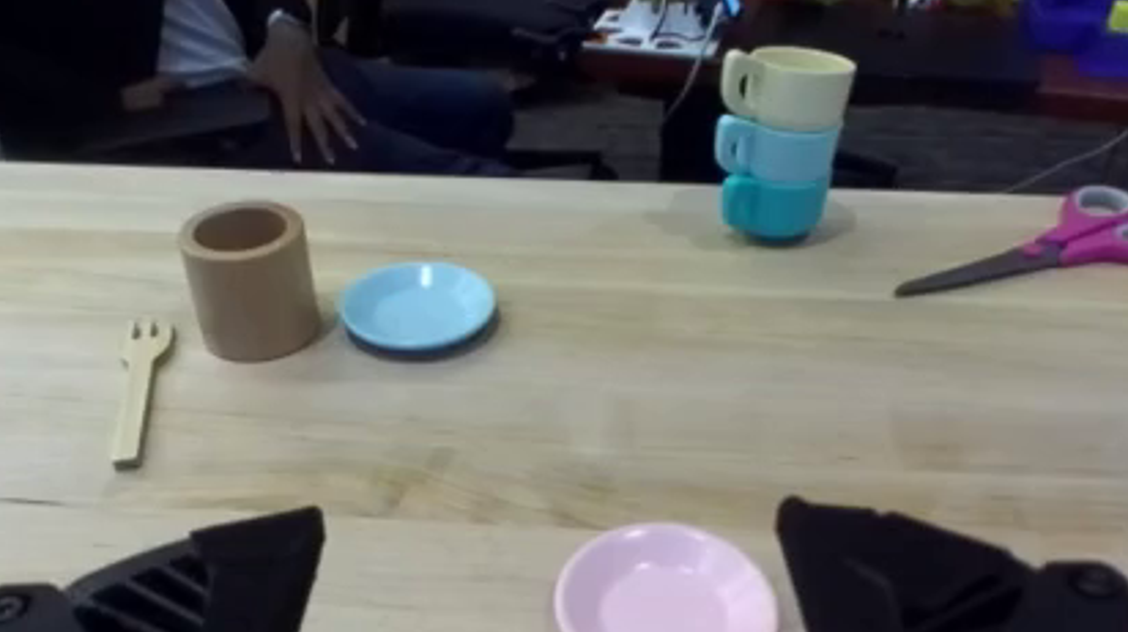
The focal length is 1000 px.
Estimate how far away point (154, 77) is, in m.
1.36
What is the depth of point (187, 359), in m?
0.49
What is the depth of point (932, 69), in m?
1.06
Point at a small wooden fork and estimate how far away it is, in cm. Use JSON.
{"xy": [138, 395], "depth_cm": 46.7}
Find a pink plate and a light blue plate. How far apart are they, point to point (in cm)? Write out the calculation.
Pink plate: pixel (666, 611), depth ≈ 36.3 cm
Light blue plate: pixel (417, 307), depth ≈ 51.9 cm
Offset in the image plane ≈ 17.1 cm
Depth offset = 51.9 - 36.3 = 15.6 cm
Distance = √(offset in the image plane² + depth offset²) = √(17.1² + 15.6²) = 23.1 cm
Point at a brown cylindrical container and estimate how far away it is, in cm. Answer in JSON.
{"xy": [247, 280], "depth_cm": 46.1}
